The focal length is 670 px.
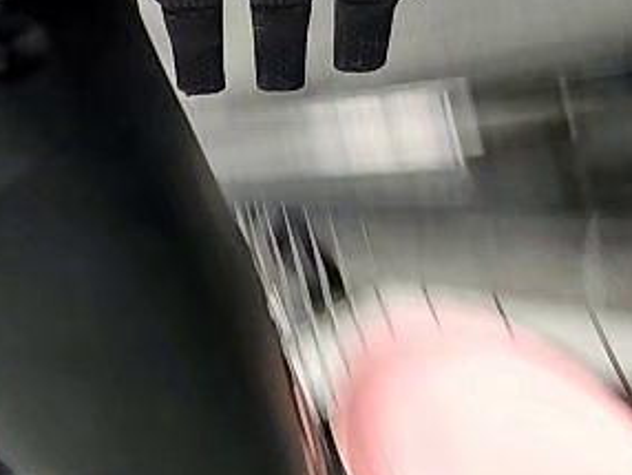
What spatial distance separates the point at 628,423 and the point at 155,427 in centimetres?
24.9

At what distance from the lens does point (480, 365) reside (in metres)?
0.329

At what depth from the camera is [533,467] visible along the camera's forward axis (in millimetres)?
340

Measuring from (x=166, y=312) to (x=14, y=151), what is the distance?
23 mm

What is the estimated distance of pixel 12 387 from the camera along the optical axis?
0.212ft

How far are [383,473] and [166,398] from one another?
0.342 meters

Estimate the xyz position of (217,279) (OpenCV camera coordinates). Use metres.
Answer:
(-0.010, 0.004, 0.070)

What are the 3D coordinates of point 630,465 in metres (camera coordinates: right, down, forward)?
(0.127, 0.091, 0.301)

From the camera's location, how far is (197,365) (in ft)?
0.233

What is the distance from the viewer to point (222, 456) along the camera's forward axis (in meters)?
0.079

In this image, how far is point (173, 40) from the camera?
0.134 metres

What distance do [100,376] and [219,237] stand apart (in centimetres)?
1.8

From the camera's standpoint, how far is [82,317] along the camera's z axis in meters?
0.061

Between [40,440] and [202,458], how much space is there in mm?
18

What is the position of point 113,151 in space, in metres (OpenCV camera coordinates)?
(-0.018, -0.007, 0.057)

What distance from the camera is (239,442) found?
0.080 m

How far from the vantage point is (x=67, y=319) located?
6.0 cm
